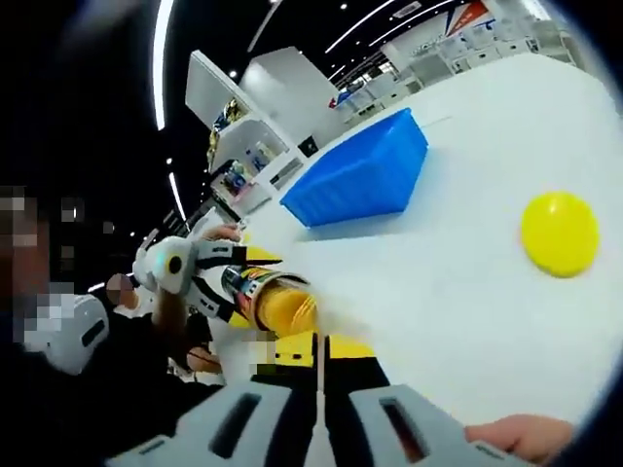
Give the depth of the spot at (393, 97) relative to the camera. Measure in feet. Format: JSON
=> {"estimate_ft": 6.2}
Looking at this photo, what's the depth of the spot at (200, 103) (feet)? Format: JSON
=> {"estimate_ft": 4.3}
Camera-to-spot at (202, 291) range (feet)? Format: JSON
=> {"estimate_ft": 0.8}
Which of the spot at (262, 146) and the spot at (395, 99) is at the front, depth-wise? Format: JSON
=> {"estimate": "spot at (262, 146)"}
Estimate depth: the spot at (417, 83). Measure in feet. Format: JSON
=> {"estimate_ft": 5.3}
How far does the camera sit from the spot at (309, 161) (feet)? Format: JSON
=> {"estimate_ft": 4.3}
